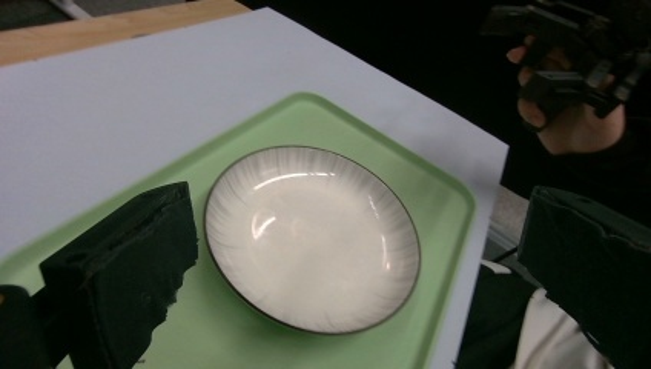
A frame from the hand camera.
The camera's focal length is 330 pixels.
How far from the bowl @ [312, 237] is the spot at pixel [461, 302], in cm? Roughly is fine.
I'd say 15 centimetres.
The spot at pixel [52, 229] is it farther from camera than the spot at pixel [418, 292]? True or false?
False
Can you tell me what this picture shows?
A shallow white dish with a dark rim sits on a green tray on a white table, with dark gripper jaws at the sides and a person's hand holding a black device in the background.
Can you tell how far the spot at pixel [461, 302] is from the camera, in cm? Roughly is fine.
Maybe 31 centimetres.
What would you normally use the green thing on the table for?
It is a tray, normally used for carrying or holding dishes and food.
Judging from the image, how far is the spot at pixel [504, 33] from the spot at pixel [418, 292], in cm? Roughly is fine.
It comes to 26 centimetres.
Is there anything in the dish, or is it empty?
It's empty.
